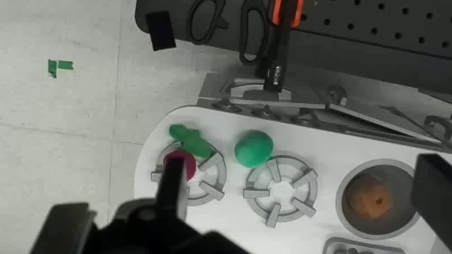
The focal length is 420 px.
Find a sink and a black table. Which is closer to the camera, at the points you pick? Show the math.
Sink: pixel (343, 216), depth ~ 78.6 cm
Black table: pixel (375, 36), depth ~ 56.1 cm
Compare the depths: 56.1 < 78.6
Answer: black table
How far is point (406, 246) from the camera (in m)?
0.795
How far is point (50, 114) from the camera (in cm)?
128.3
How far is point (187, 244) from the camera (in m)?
0.094
